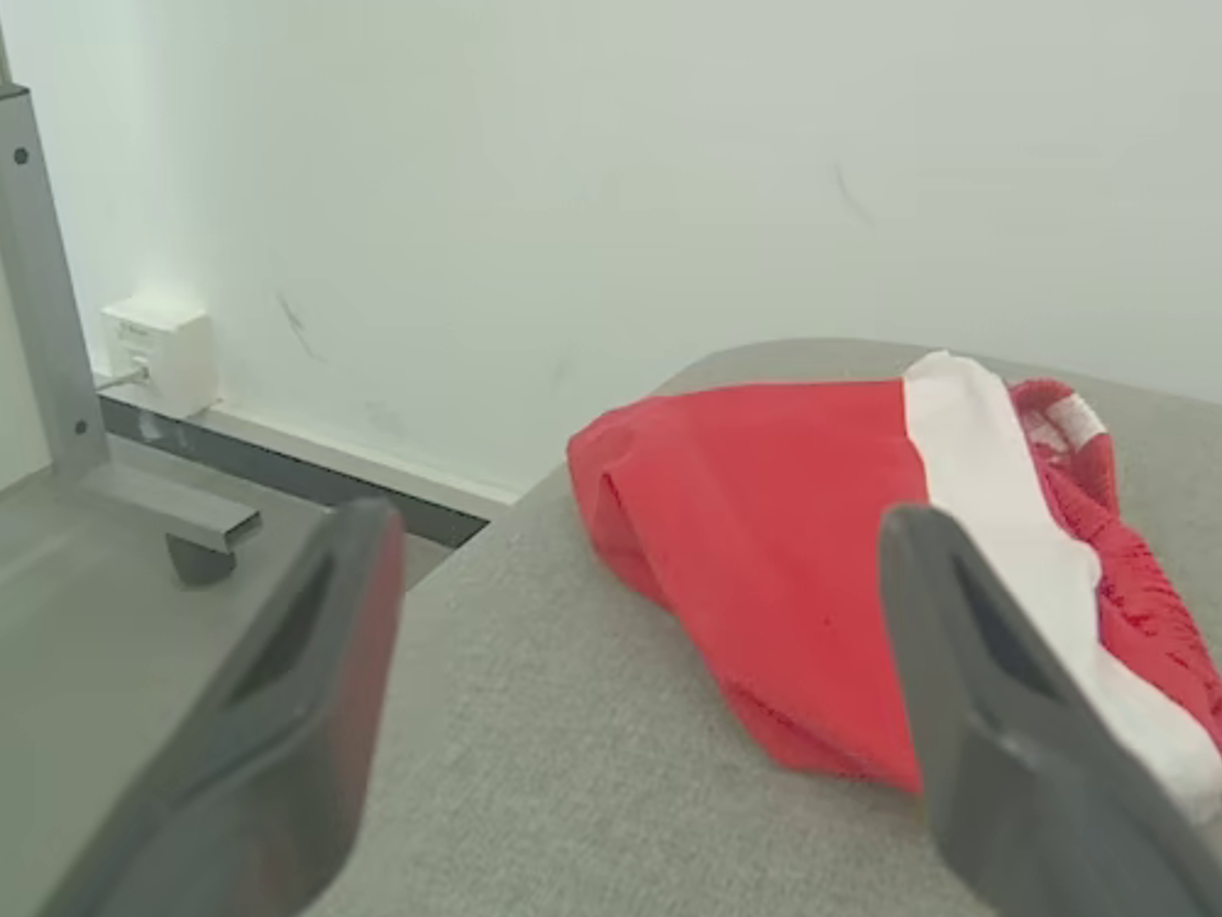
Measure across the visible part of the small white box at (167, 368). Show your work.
True span ≈ 10.4 cm
Edge pixels: (154, 298), (177, 416)
Span in the image = √((177 - 154)² + (416 - 298)²) = 120 px
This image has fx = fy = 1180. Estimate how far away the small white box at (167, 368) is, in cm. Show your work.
Depth = focal length · true span / span in the image = 1180 · 10.4 / 120 = 102.3 cm
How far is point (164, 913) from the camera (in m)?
0.068
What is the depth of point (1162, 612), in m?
0.302
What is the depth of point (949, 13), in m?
0.649
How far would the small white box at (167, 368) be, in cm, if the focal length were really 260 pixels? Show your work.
Depth = focal length · true span / span in the image = 260 · 10.4 / 120 = 22.5 cm
